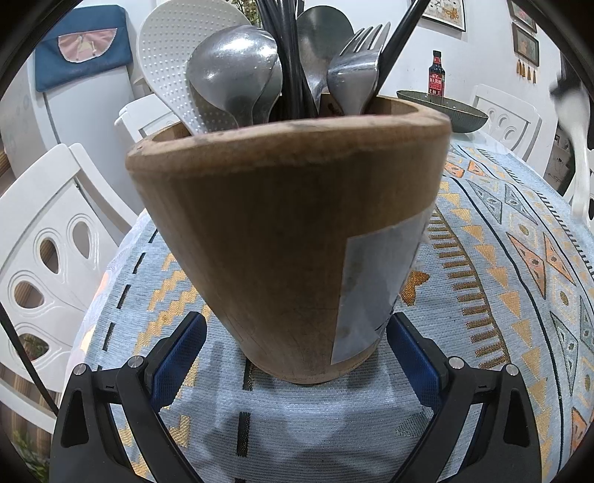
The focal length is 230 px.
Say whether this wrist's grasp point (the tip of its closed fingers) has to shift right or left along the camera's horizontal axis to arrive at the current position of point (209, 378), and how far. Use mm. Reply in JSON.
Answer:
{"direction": "left", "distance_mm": 50}

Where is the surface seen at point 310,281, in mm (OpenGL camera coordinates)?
(3, -6, -45)

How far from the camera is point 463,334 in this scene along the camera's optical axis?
4.31 inches

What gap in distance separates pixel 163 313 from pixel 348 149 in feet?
0.561

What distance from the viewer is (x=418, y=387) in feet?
0.222

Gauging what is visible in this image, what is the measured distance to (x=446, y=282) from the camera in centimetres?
13.9

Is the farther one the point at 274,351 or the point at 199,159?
the point at 274,351

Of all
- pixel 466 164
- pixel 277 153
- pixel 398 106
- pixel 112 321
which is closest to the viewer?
pixel 277 153

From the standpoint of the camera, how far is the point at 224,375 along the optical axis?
4.51 inches

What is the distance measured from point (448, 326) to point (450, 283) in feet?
0.118

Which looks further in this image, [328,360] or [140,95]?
[140,95]

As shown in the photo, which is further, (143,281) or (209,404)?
(143,281)

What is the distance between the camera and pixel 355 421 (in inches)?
3.53

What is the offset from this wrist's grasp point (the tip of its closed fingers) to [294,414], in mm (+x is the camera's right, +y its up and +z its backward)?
(1, -51, 34)

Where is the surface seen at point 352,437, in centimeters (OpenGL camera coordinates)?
(2.9, -9.4, -8.3)

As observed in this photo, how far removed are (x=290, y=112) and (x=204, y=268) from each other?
66mm

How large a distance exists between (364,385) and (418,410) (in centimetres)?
3.6

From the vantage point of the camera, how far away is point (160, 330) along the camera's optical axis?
137 millimetres

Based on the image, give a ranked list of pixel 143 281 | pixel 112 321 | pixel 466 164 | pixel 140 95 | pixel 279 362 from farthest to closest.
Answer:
1. pixel 140 95
2. pixel 466 164
3. pixel 143 281
4. pixel 112 321
5. pixel 279 362

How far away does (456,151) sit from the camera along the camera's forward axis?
32.5cm

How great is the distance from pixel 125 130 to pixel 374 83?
1.368ft

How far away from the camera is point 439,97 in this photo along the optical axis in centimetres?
47.7

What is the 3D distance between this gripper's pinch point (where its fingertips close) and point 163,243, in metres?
0.153

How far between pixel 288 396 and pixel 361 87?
0.477ft

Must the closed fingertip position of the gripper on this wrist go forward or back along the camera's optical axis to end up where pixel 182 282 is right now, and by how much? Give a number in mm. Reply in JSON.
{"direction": "forward", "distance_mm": 36}

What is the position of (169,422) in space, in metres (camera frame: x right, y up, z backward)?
(-0.073, -0.102, -0.090)

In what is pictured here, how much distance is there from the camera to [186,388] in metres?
0.108
